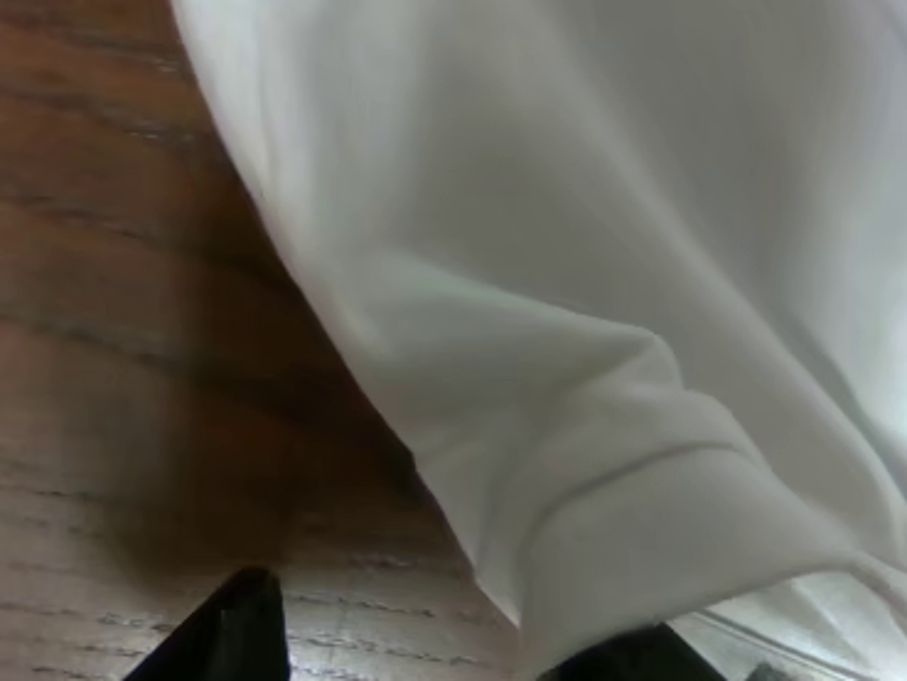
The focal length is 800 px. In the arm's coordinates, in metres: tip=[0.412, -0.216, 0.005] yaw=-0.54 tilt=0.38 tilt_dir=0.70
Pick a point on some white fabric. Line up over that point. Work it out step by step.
White fabric: pixel (731, 362)
Going straight down, the gripper lands at: (404, 565)
Gap right in the picture ~ 0.041 m
Gap up in the picture ~ 0.028 m
Picture right, in the arm's axes = (cos(yaw), sin(yaw)) = (cos(-0.54), sin(-0.54)) = (0.858, -0.514)
Picture up, in the arm's axes = (-sin(yaw), cos(yaw)) = (0.514, 0.858)
Move = gap right * picture right + gap up * picture up = 0.041 * (0.858, -0.514) + 0.028 * (0.514, 0.858) = (0.050, 0.003) m
New position = tip + move = (0.412, -0.216) + (0.050, 0.003) = (0.462, -0.213) m
Length of the move = sqrt(0.050**2 + 0.003**2) = 0.050 m
Lined up already (within 0.02 m)? 0.050 >= 0.02, so no
